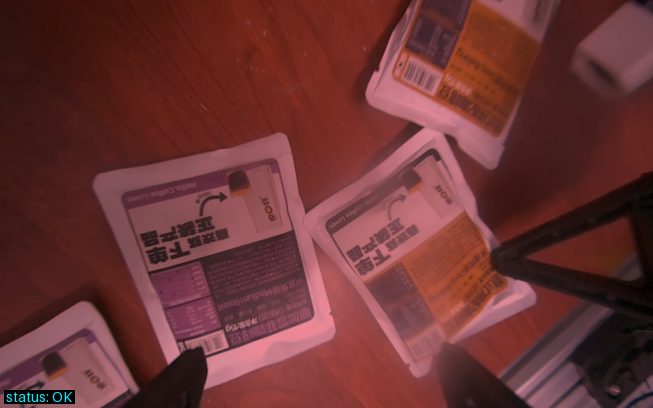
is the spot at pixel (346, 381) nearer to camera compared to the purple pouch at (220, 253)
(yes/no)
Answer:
no
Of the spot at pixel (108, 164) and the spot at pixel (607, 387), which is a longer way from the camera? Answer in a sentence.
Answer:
Ranking the spot at pixel (108, 164) and the spot at pixel (607, 387) by depth, the farther comes out as the spot at pixel (607, 387).
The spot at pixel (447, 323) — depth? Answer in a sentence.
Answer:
Relative to the camera, the spot at pixel (447, 323) sits at a depth of 18.5 centimetres.
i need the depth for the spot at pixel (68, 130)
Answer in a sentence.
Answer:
Relative to the camera, the spot at pixel (68, 130) sits at a depth of 12.4 centimetres.
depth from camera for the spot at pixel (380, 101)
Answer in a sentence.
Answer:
The estimated depth of the spot at pixel (380, 101) from the camera is 15.0 centimetres.
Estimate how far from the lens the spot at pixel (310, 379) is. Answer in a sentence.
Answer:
The camera sees the spot at pixel (310, 379) at a depth of 17.1 centimetres.
